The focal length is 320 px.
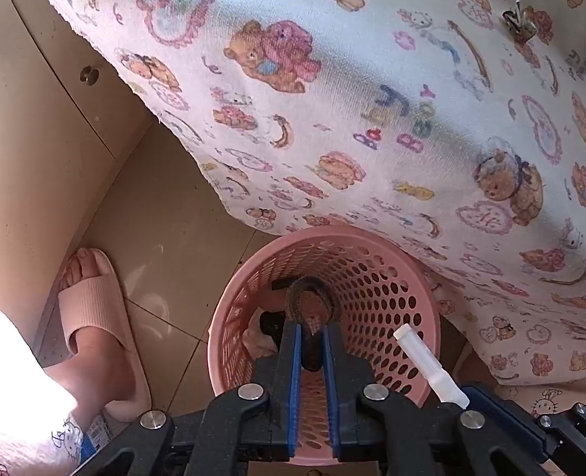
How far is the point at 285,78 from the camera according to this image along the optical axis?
97mm

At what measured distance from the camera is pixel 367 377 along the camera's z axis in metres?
0.086

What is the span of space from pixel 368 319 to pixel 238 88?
0.388m

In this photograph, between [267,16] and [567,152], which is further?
[567,152]

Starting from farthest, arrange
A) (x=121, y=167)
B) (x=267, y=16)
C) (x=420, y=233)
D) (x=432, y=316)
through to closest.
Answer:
(x=121, y=167) > (x=432, y=316) > (x=420, y=233) > (x=267, y=16)

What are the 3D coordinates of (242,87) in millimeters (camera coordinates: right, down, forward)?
(-20, -59, 112)

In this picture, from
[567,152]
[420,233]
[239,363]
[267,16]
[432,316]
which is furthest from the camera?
[239,363]

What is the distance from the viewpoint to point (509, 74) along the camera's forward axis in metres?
0.110

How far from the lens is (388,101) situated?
0.092 metres

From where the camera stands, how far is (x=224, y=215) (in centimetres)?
49.3

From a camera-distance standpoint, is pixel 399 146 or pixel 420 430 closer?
pixel 420 430

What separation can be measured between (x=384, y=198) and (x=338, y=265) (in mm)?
257

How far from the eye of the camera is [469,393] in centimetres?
12.1

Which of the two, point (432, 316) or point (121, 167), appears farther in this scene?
point (121, 167)

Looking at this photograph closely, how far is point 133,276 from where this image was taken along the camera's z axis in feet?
1.484

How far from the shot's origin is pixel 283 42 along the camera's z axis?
0.086 meters

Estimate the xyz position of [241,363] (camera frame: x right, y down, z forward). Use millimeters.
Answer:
(-71, 169, 397)

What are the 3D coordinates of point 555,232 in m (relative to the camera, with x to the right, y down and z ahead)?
(0.115, -0.004, 0.102)

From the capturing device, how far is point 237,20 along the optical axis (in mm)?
84

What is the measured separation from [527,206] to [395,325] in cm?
30.2

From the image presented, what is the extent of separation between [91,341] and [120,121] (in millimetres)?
302

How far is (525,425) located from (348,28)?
177 millimetres

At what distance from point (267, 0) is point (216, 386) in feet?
0.911
